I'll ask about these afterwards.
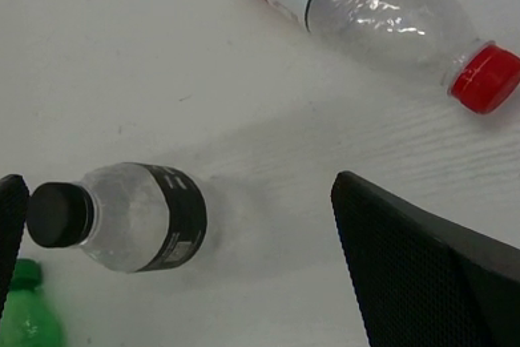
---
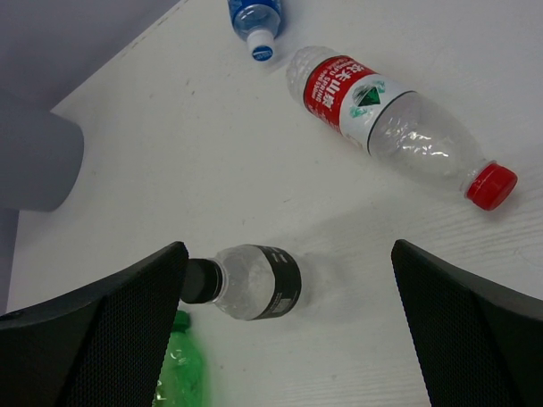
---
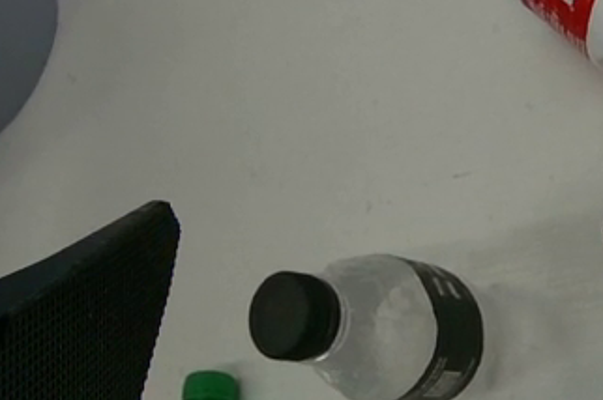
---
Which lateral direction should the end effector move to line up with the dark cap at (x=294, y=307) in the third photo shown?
left
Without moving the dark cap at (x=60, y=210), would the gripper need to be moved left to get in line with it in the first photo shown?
yes
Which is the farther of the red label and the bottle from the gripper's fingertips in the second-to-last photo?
red label
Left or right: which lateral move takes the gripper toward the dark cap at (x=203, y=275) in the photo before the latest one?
left
